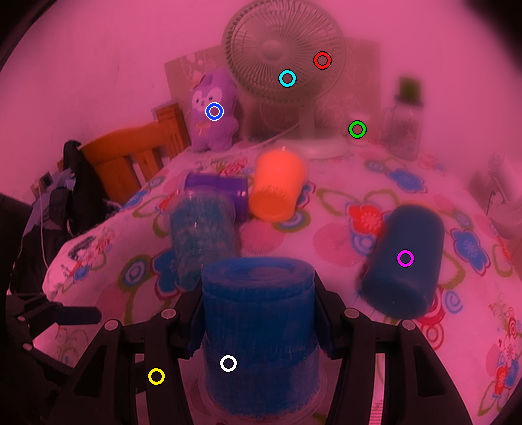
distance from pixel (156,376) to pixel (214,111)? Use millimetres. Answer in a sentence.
The distance separating pixel (156,376) and pixel (214,111) is roughly 493 mm.

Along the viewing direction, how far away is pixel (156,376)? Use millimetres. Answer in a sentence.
The depth of pixel (156,376) is 43 mm.

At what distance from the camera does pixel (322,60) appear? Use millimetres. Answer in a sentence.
The z-distance from the camera to pixel (322,60) is 214 mm.

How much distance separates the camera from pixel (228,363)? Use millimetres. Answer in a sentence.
The distance from the camera to pixel (228,363) is 71 mm.

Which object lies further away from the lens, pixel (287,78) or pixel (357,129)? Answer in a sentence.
Between pixel (357,129) and pixel (287,78), the one that lies farther from the camera is pixel (357,129).

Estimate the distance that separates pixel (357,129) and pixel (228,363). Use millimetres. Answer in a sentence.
The estimated distance from pixel (228,363) to pixel (357,129) is 490 mm.

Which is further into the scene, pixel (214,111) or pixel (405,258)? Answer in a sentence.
Looking at pixel (214,111) and pixel (405,258), the one further back is pixel (214,111).

